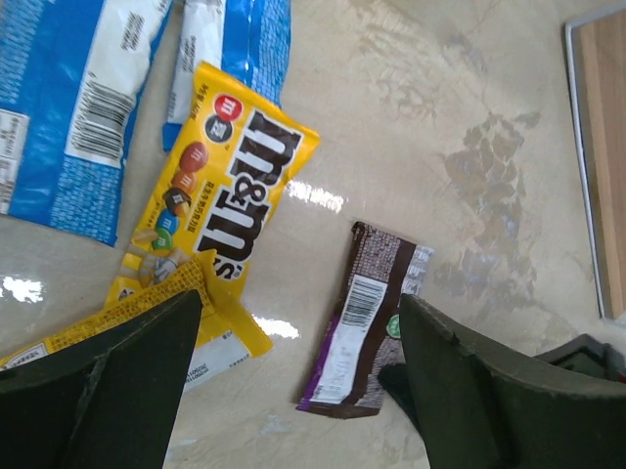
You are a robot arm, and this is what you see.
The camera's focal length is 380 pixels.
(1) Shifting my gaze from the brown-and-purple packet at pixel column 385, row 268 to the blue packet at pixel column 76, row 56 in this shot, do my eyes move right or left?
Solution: left
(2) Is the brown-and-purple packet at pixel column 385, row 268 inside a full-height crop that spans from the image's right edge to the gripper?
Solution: yes
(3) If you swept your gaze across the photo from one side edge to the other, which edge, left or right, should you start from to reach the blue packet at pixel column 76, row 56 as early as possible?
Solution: left
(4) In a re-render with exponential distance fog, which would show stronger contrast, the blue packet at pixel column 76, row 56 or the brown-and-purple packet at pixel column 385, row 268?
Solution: the blue packet
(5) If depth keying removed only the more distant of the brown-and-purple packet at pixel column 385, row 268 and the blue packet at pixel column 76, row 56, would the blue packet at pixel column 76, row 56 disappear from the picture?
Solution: no
